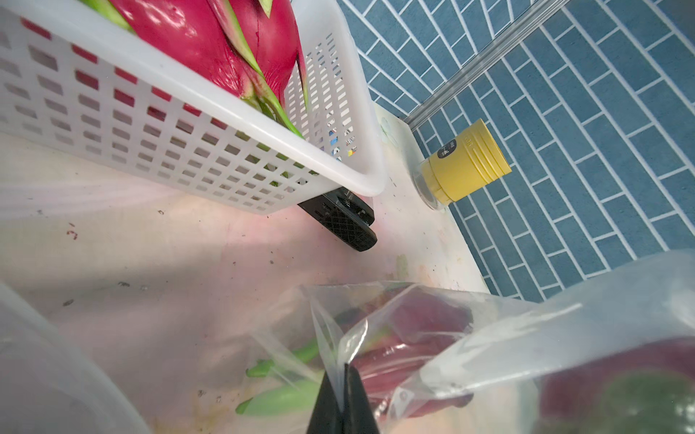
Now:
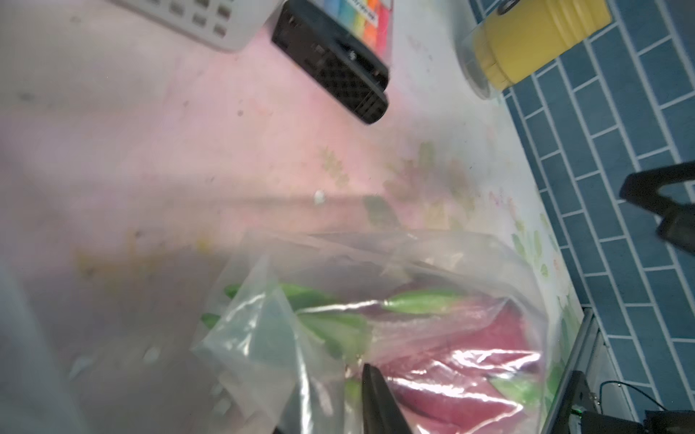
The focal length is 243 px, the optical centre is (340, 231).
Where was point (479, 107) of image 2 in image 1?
[432, 216]
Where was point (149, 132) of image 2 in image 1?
[208, 296]
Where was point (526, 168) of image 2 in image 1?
[472, 261]
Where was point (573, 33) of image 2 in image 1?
[489, 176]
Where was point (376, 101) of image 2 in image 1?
[367, 237]
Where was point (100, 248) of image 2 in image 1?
[171, 416]
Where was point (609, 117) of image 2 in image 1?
[522, 224]
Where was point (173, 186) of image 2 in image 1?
[225, 341]
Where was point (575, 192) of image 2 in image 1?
[510, 279]
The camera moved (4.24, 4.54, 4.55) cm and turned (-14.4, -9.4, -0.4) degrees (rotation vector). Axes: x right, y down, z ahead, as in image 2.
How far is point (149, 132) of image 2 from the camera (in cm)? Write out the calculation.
Match in image 1: (208, 296)
Lens distortion: small
Without the rotation = (208, 296) rotated by (14.4, 9.4, 0.4) degrees = (259, 230)
Parallax in x = 259 − 149 = 110 px
Pixels from centre = 259 − 340 = -81 px
Depth = (focal length × move right − pixels from centre × move ahead) / parallax = (243 × 4.24 − (-81) × 4.55) / 110 = (1030.32 − (-368.55)) / 110 = 1398.87 / 110 = 12.7 cm
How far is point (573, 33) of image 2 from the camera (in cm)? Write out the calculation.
Match in image 1: (489, 176)
Lens distortion: small, but non-square pixels can throw off triangulation
Depth ≈ 31.9 cm
